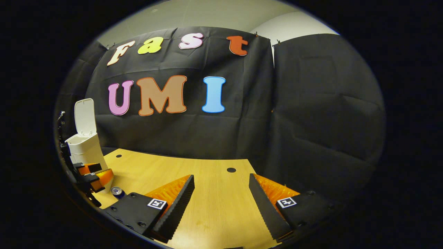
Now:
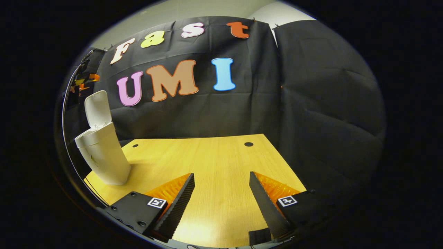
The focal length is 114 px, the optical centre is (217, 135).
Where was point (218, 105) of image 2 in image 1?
[204, 127]
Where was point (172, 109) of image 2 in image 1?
[158, 125]
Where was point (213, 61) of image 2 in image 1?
[205, 79]
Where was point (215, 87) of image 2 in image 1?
[203, 108]
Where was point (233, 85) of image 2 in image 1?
[222, 108]
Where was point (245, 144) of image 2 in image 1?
[227, 169]
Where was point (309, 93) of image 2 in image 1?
[300, 120]
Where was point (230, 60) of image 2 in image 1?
[223, 79]
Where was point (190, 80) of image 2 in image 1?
[178, 98]
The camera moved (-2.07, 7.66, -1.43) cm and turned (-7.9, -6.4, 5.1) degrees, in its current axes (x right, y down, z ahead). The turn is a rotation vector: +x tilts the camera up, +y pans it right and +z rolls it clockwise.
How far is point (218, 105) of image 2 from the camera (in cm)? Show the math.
Match in image 1: (204, 127)
Lens distortion: too large to triangulate
Depth by eye ≈ 79.0 cm
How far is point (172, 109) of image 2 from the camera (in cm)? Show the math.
Match in image 1: (158, 125)
Lens distortion: too large to triangulate
Depth by eye ≈ 79.2 cm
